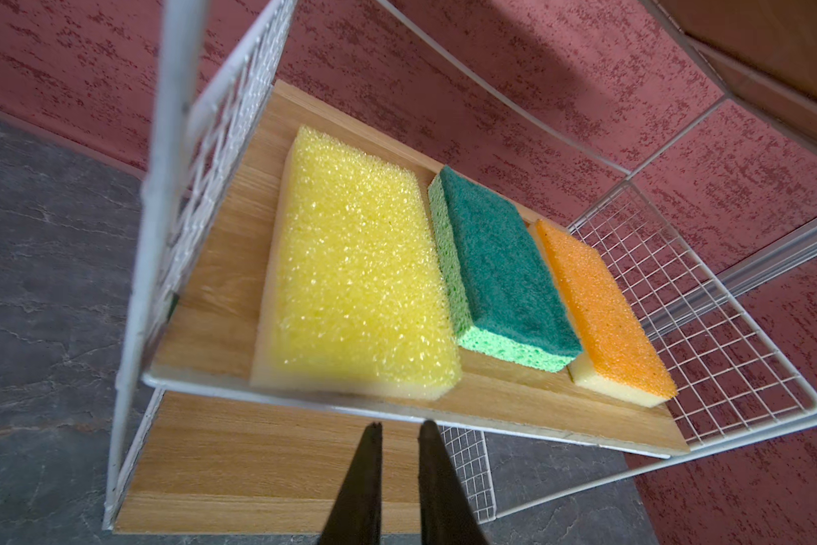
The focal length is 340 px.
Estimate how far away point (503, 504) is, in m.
0.410
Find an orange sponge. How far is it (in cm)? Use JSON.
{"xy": [620, 369], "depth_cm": 18.5}
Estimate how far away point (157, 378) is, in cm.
9.7
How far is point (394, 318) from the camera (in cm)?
12.2
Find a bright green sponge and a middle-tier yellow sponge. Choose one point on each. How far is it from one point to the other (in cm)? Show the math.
Bright green sponge: at (510, 319), depth ~ 16.0 cm
Middle-tier yellow sponge: at (356, 326), depth ~ 11.2 cm
Offset across the image ~ 6.7 cm
Depth offset = 16.0 - 11.2 = 4.8 cm
Straight-line distance = sqrt(offset across the image**2 + depth offset**2) = sqrt(6.7**2 + 4.8**2) = 8.2 cm
